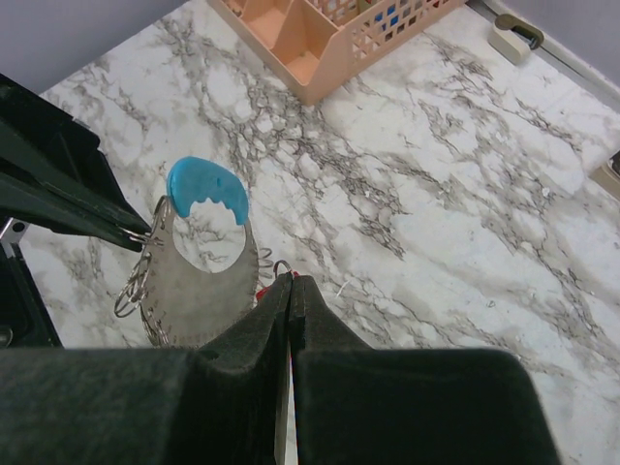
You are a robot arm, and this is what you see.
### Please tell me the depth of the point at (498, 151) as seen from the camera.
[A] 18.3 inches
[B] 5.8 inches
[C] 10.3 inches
[A] 18.3 inches

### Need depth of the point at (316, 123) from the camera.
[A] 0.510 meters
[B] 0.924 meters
[A] 0.510 meters

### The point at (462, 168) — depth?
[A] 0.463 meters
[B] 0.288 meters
[A] 0.463 meters

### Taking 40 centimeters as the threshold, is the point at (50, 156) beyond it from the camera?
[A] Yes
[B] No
[B] No

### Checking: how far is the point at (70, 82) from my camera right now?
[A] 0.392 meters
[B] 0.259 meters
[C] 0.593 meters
[C] 0.593 meters

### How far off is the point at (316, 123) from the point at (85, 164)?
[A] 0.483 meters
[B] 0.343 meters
[B] 0.343 meters

